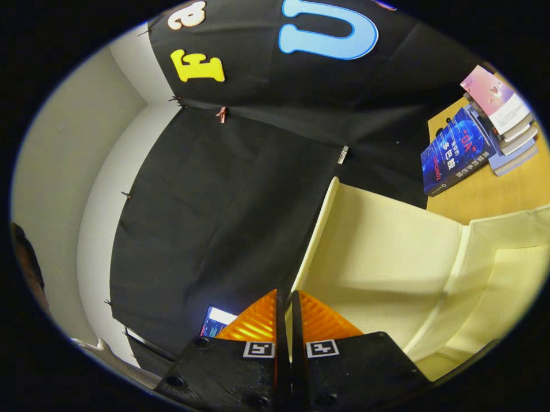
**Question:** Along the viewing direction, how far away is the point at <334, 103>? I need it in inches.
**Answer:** approx. 26.7 inches

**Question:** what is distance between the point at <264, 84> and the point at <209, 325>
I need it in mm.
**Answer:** approx. 1291 millimeters

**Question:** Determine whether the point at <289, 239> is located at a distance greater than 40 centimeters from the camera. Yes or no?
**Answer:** yes

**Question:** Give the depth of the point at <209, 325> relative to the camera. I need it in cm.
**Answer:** approx. 67.7 centimeters

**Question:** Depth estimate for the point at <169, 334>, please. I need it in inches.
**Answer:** approx. 29.3 inches

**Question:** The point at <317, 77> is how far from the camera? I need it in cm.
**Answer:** approx. 55.0 centimeters

